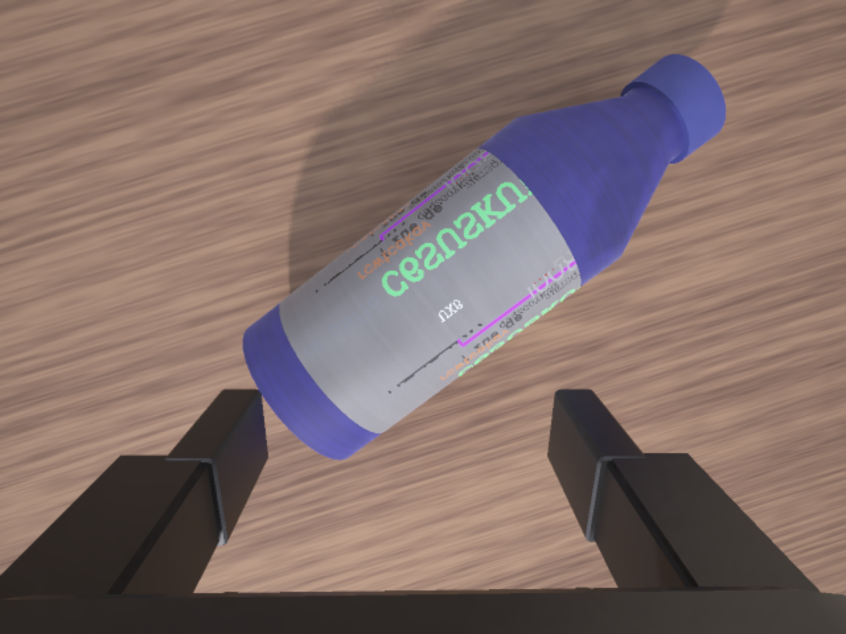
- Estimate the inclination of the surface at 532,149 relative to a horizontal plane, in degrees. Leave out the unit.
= 45
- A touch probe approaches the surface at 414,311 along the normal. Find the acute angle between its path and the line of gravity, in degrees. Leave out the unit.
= 11
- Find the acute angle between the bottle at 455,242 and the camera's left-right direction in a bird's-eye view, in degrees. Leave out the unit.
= 37
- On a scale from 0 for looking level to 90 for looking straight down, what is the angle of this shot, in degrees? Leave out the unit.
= 74
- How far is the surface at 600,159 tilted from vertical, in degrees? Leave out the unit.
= 60
